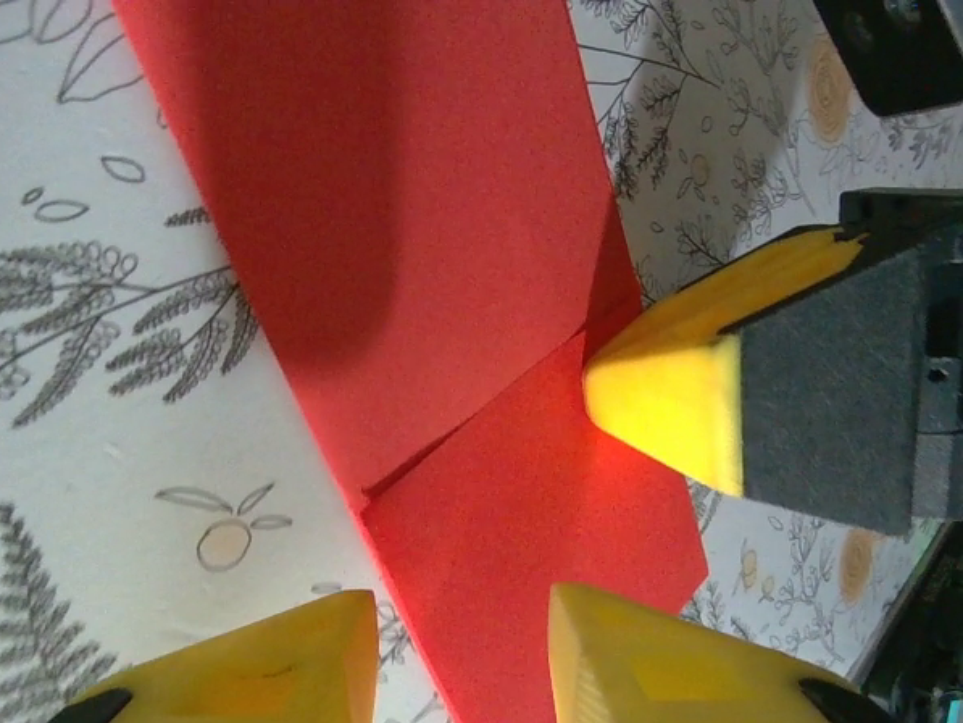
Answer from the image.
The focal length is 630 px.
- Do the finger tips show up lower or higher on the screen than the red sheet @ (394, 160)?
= lower
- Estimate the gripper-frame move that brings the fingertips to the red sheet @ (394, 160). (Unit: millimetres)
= left: 13, up: 59, forward: 52
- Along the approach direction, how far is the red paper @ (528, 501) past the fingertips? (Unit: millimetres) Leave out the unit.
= 48
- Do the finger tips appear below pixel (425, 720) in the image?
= no
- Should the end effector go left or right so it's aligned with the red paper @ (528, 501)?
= right
